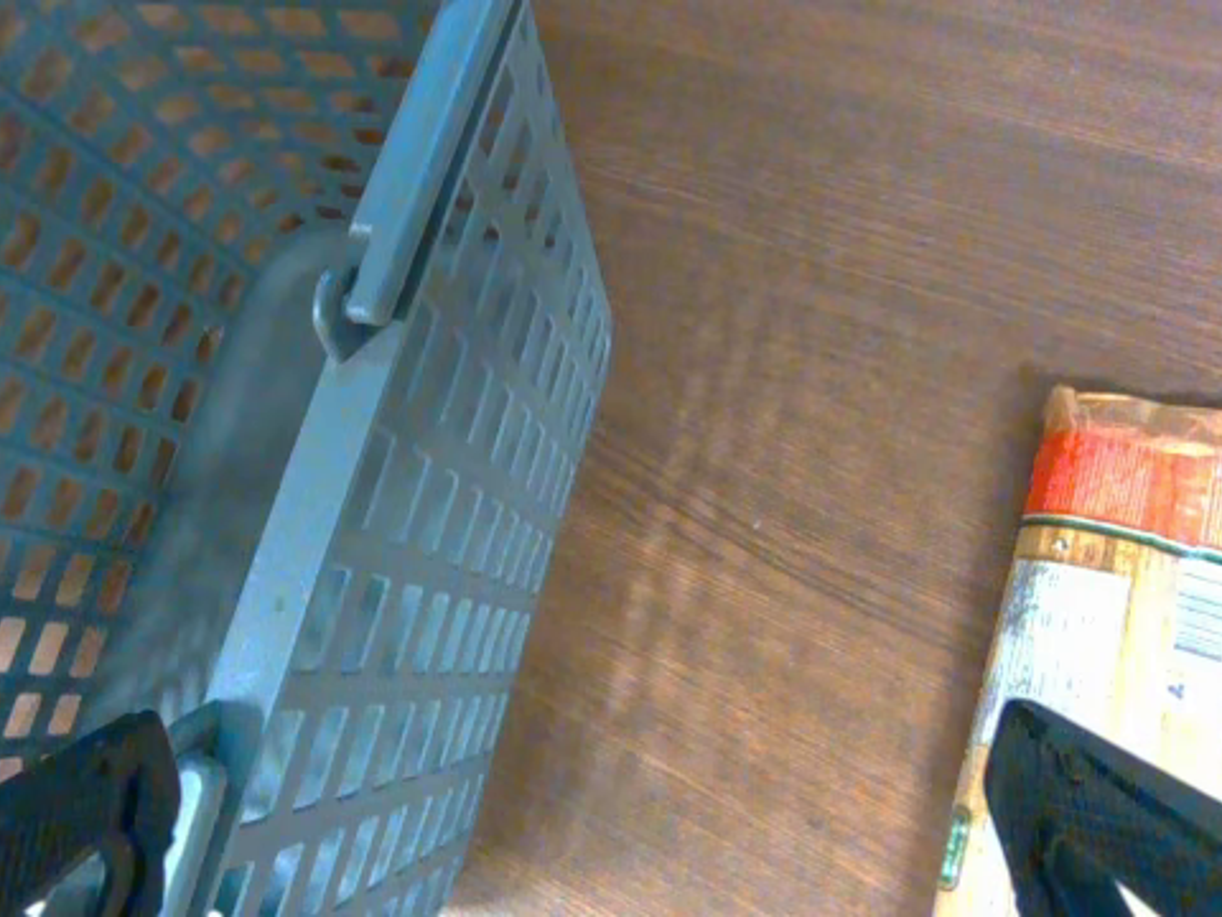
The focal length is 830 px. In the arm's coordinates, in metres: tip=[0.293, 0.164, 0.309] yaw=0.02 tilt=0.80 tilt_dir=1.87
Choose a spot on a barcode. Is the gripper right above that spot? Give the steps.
Barcode: at (1210, 587)
Spot straight below the gripper: (772, 732)
Gap right in the image ≈ 0.178 m
Gap up in the image ≈ 0.056 m
Image right, in the arm's axes = (cos(yaw), sin(yaw)) = (cos(0.02), sin(0.02)) = (1.000, 0.020)
Image up, in the arm's axes = (-sin(yaw), cos(yaw)) = (-0.020, 1.000)
Move = gap right * image right + gap up * image up = 0.178 * (1.000, 0.020) + 0.056 * (-0.020, 1.000) = (0.177, 0.060) m
New position = tip + move = (0.293, 0.164) + (0.177, 0.060) = (0.470, 0.224) m
Length of the move = sqrt(0.177^2 + 0.060^2) = 0.187 m
Lined up (within 0.02 m)? 0.187 >= 0.02, so no
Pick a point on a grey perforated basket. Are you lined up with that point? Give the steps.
Grey perforated basket: at (131, 508)
Spot straight below the gripper: (772, 732)
Gap right in the image ≈ -0.327 m
Gap up in the image ≈ 0.112 m
Image right, in the arm's axes = (cos(yaw), sin(yaw)) = (cos(0.02), sin(0.02)) = (1.000, 0.020)
Image up, in the arm's axes = (-sin(yaw), cos(yaw)) = (-0.020, 1.000)
Move = gap right * image right + gap up * image up = -0.327 * (1.000, 0.020) + 0.112 * (-0.020, 1.000) = (-0.329, 0.105) m
New position = tip + move = (0.293, 0.164) + (-0.329, 0.105) = (-0.036, 0.269) m
Length of the move = sqrt((-0.329)^2 + 0.105^2) = 0.345 m
Lined up (within 0.02 m)? 0.345 >= 0.02, so no
